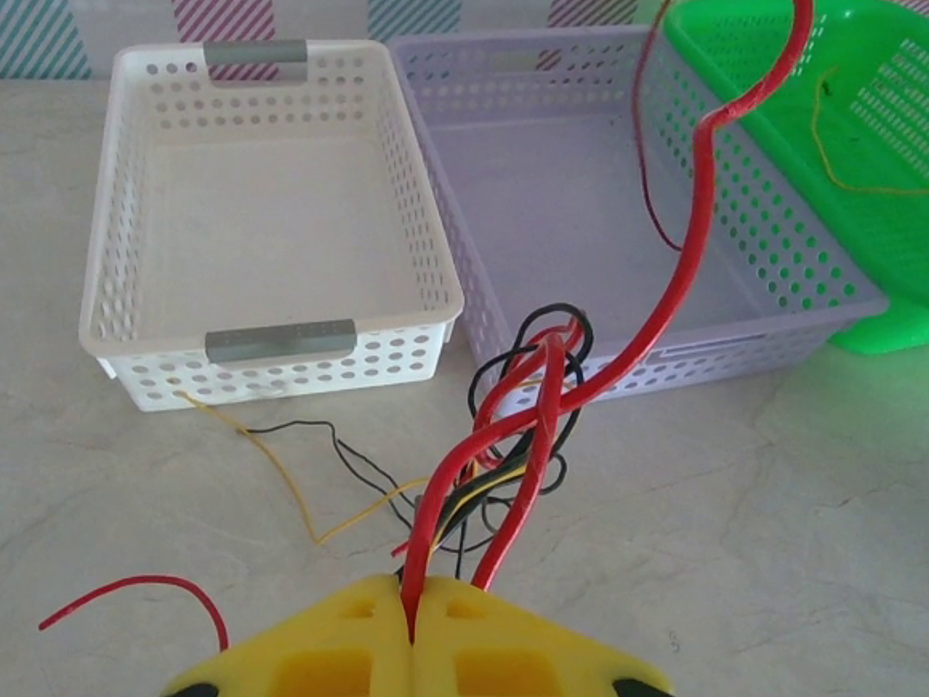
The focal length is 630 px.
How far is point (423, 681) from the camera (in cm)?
6.4
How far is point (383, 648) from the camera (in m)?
0.070
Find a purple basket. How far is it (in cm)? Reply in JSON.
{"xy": [521, 112], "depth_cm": 58.7}
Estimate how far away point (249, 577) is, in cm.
34.5
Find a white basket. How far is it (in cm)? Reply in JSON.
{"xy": [273, 261], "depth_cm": 46.9}
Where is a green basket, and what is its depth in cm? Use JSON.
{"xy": [867, 56], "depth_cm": 60.3}
